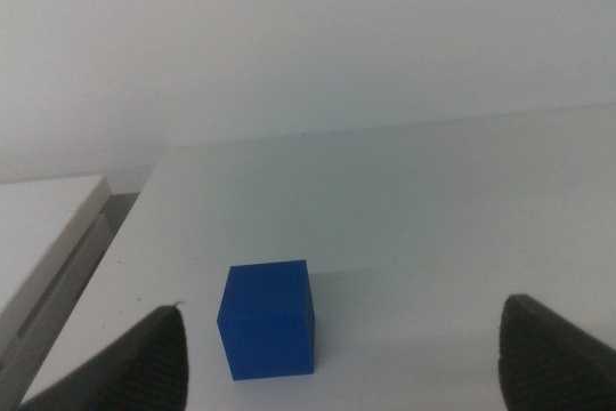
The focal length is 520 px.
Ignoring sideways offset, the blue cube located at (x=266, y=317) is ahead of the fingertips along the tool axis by 6 in.
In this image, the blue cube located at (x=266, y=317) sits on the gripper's left.
